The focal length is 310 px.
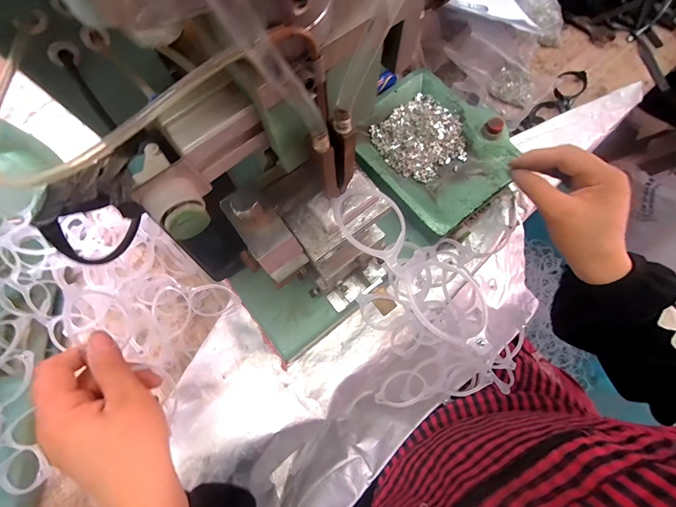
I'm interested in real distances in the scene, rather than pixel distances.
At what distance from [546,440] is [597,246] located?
17.1cm

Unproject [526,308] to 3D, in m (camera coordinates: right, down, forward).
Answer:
(0.440, 0.128, 0.724)

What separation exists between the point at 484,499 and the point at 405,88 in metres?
0.440

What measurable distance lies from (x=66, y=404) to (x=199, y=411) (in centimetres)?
15.6

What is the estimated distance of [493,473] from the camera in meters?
0.230

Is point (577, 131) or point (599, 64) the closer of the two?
point (577, 131)

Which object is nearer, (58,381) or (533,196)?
(58,381)

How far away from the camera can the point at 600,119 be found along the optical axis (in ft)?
1.693

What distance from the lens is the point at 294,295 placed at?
0.362 metres

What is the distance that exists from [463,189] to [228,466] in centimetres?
41.4

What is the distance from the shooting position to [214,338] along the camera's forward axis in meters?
0.389

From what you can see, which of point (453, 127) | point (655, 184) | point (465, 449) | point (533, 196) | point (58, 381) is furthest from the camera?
point (655, 184)

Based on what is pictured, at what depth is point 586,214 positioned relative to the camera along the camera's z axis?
27.2cm

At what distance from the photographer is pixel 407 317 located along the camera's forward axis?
13.29 inches

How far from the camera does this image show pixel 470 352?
379 millimetres

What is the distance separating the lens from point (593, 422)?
24.4 cm

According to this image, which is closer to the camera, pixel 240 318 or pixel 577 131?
pixel 240 318

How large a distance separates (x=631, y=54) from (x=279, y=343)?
1.011m

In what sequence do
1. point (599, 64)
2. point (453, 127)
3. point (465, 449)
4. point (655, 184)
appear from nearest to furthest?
point (465, 449) < point (453, 127) < point (599, 64) < point (655, 184)

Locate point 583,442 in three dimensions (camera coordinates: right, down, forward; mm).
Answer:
(173, 133, 218)

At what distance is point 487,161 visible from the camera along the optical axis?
1.275 feet

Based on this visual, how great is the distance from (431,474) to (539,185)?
28.7cm

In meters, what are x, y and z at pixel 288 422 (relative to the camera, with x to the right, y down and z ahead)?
(-0.057, 0.196, 0.359)
